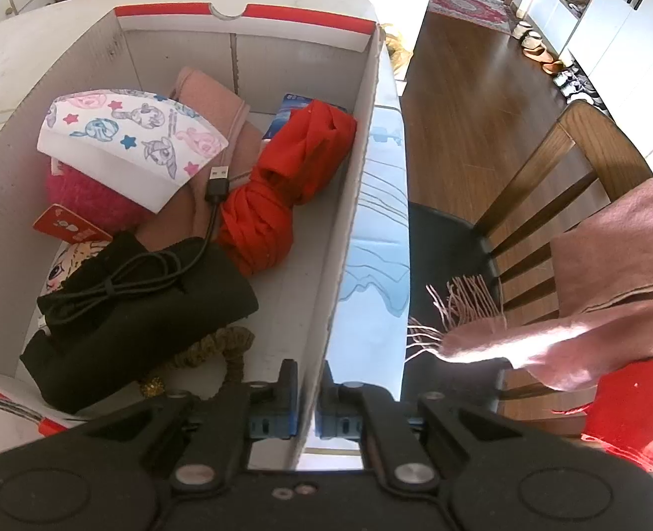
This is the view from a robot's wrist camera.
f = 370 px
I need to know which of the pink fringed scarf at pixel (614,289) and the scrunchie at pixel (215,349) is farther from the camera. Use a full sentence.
Of the pink fringed scarf at pixel (614,289) and the scrunchie at pixel (215,349), the one farther from the camera is the pink fringed scarf.
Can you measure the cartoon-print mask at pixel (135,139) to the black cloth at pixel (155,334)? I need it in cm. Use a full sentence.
The cartoon-print mask at pixel (135,139) and the black cloth at pixel (155,334) sit about 10.4 cm from each other.
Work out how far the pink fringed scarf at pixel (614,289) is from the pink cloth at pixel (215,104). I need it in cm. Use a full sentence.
A straight line from the pink fringed scarf at pixel (614,289) to the pink cloth at pixel (215,104) would be 45.0 cm long.
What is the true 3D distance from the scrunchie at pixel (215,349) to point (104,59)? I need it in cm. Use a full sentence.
The 3D distance between the scrunchie at pixel (215,349) and point (104,59) comes to 24.1 cm.
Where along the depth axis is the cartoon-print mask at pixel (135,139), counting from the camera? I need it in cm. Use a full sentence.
From where the picture was taken, the cartoon-print mask at pixel (135,139) is about 17.3 cm away.
